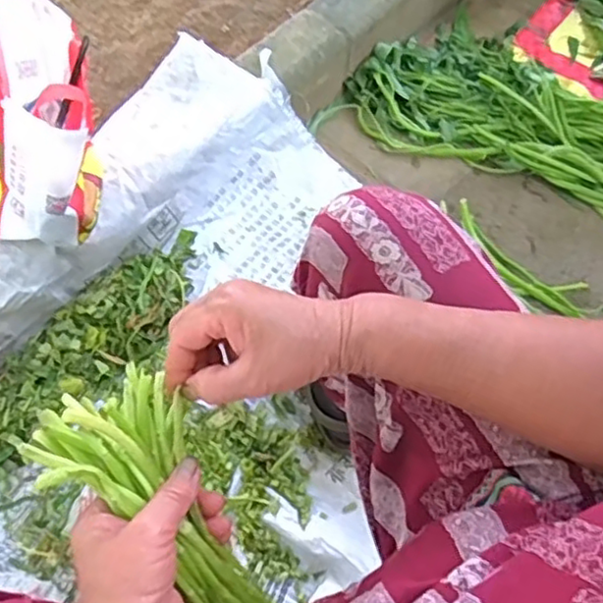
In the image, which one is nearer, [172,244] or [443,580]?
[443,580]

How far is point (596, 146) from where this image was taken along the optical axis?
1.069 m

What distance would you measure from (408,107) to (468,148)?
128 millimetres

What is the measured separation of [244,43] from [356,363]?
2.736 ft

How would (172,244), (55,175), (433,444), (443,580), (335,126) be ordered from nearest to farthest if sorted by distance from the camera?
(443,580) → (433,444) → (55,175) → (172,244) → (335,126)

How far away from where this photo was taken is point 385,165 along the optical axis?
108.5 centimetres

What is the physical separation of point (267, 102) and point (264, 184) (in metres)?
0.124

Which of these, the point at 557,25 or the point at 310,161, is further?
the point at 557,25

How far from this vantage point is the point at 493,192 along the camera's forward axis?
1.070m

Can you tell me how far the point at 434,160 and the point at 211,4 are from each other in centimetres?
46.6

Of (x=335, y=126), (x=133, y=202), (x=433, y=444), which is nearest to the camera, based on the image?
(x=433, y=444)

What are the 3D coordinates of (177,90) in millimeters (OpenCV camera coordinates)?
(-176, -300, 946)

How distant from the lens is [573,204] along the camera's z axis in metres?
1.061

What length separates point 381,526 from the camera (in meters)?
0.486

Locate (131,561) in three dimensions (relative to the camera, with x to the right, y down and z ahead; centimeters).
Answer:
(-9.1, 13.8, 36.0)

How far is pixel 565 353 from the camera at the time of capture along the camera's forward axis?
37.8 cm

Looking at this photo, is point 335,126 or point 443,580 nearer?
point 443,580

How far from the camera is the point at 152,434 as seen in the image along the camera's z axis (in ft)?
1.367

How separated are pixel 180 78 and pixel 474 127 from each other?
0.487 metres

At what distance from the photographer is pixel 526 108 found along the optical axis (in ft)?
3.555

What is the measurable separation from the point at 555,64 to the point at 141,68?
72.8 cm

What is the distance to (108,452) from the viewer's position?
399 millimetres

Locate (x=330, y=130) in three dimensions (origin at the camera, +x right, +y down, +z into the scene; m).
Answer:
(0.049, -0.288, 1.108)
